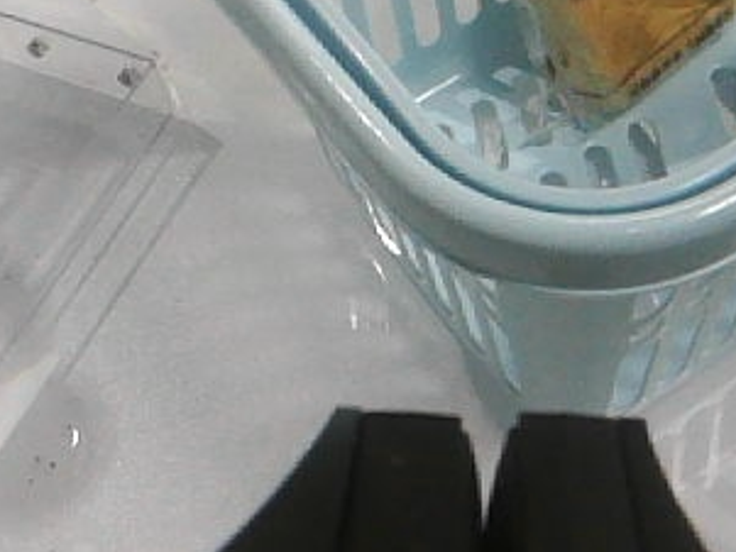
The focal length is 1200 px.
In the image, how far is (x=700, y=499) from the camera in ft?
1.312

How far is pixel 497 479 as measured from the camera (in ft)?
0.347

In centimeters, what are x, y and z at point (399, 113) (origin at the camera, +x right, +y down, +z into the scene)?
(0.7, -3.6, 26.3)

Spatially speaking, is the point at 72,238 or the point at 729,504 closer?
the point at 729,504

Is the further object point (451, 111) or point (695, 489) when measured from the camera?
point (451, 111)

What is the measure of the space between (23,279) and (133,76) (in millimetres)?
103

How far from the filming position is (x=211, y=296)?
0.466 meters

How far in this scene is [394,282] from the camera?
45.7cm

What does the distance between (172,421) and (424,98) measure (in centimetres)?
16.3

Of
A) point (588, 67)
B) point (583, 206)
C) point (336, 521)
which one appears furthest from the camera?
point (588, 67)

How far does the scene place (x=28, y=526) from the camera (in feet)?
1.407

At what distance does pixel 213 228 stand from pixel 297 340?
63 mm

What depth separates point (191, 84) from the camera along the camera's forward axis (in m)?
0.523

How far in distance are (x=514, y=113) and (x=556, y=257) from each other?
0.251 metres

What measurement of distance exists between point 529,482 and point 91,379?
14.70 inches

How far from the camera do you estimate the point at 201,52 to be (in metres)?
0.531

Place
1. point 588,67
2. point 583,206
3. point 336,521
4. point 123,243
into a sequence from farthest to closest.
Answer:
point 123,243, point 588,67, point 583,206, point 336,521

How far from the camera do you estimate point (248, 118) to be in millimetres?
508

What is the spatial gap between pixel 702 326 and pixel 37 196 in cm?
27.8

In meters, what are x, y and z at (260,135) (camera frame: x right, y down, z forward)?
(-0.044, -0.058, 0.503)

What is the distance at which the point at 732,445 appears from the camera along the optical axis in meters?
0.408

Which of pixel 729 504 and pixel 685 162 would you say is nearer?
pixel 729 504

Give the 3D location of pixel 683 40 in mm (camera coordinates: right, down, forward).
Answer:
(125, -93, 463)
